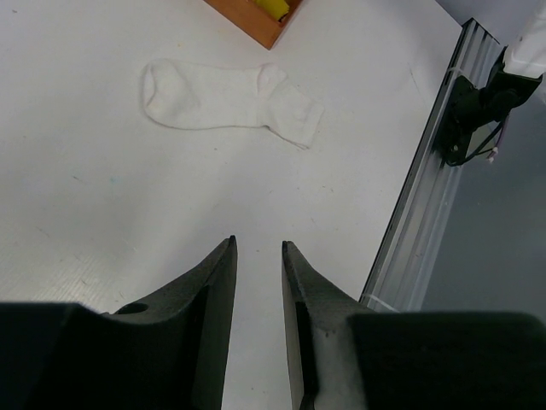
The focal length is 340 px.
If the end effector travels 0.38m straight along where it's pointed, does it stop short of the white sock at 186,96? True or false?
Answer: false
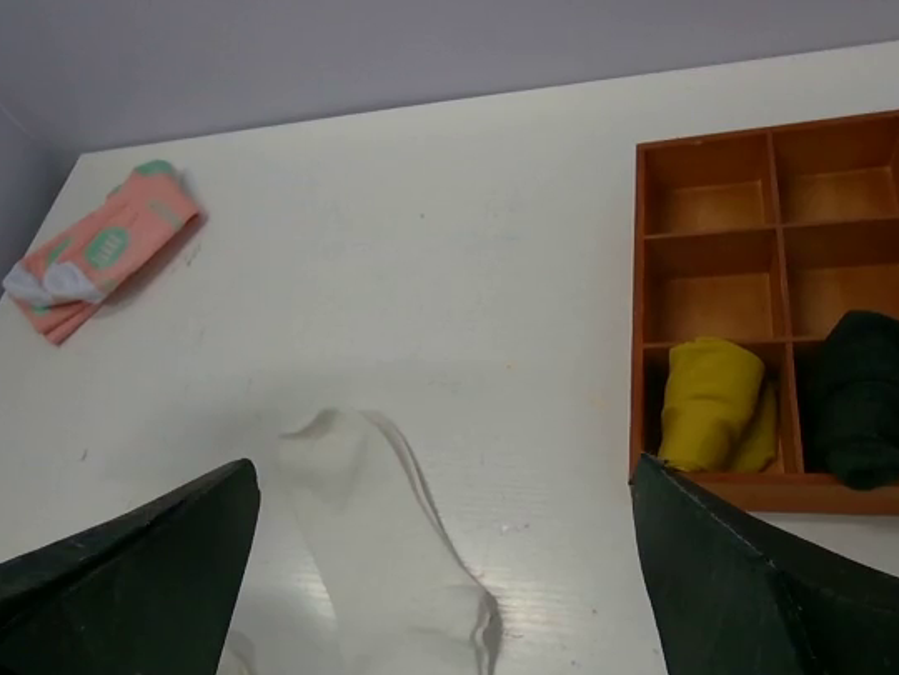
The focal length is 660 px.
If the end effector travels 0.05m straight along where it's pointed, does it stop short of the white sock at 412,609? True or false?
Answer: true
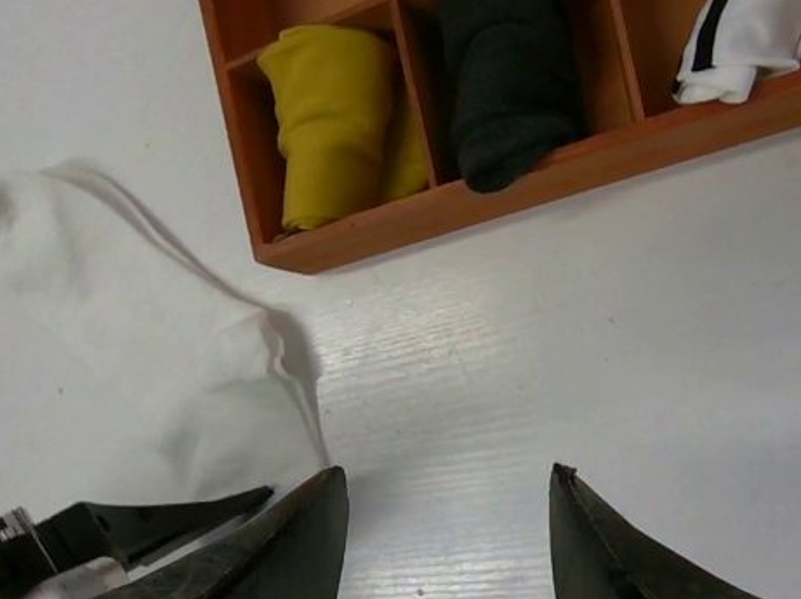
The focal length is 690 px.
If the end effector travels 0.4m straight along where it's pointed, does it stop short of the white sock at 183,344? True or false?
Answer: false
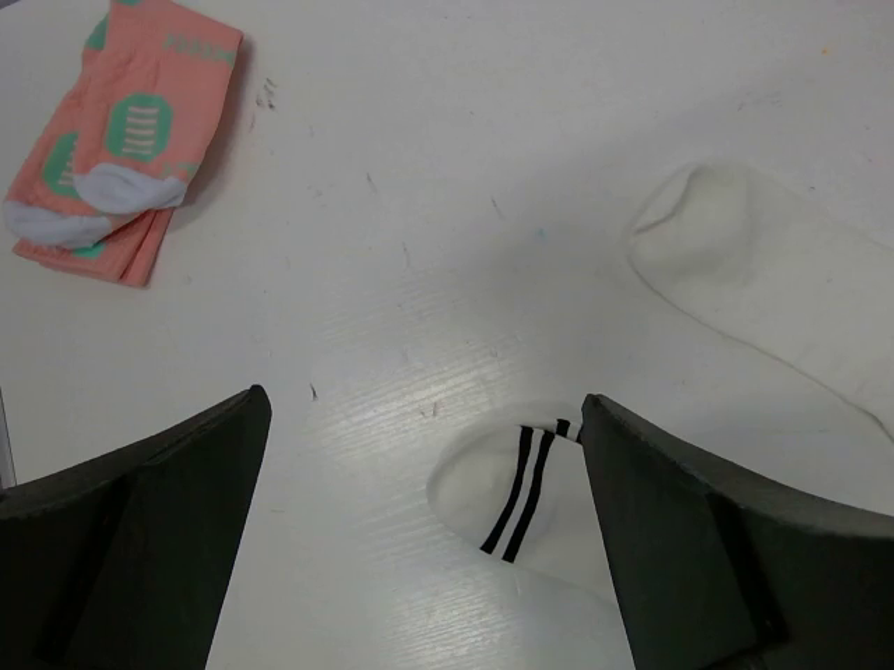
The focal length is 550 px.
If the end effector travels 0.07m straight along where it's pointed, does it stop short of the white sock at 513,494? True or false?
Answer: false
